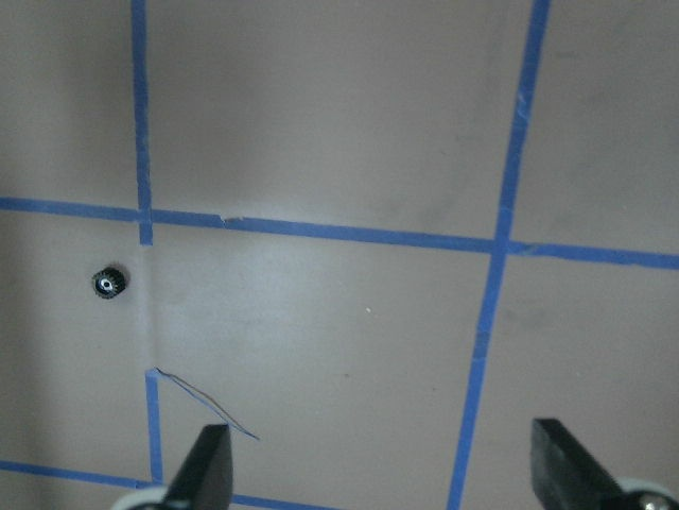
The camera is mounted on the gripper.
(1) The small black toothed bearing gear — how wide is it in reality in cm?
Solution: 2.3
